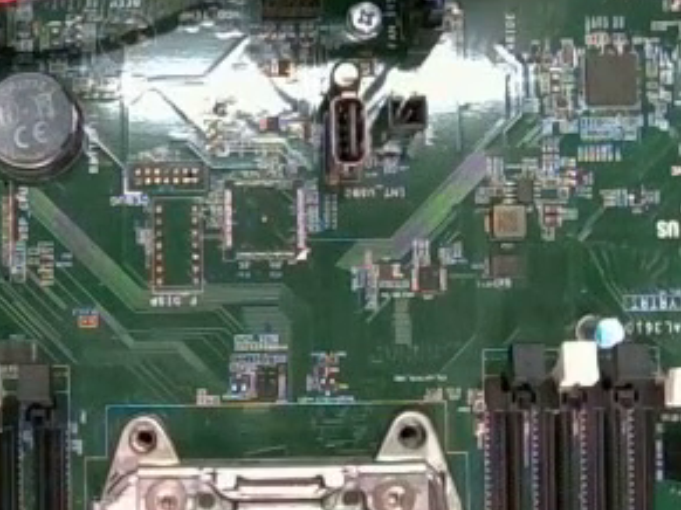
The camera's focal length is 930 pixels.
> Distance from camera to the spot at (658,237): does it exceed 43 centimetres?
no
